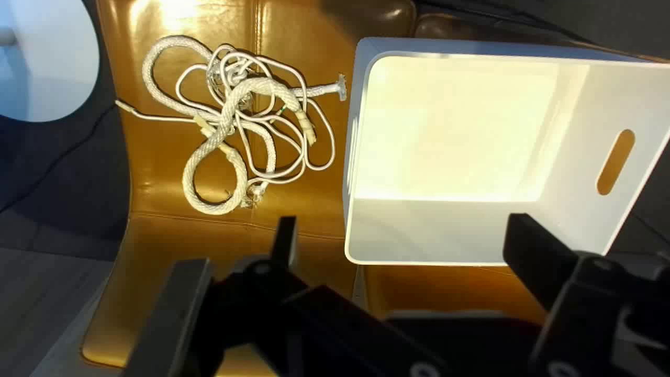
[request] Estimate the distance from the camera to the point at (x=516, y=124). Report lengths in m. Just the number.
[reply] 0.614
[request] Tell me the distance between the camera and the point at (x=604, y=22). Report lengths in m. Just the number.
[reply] 1.140
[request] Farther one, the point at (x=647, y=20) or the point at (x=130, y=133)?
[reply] point at (x=647, y=20)
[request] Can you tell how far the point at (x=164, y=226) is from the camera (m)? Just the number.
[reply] 0.675
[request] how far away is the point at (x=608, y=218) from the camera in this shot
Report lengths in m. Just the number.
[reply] 0.545
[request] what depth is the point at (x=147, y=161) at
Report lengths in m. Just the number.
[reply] 0.656
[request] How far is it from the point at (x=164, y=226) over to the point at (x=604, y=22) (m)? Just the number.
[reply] 1.318
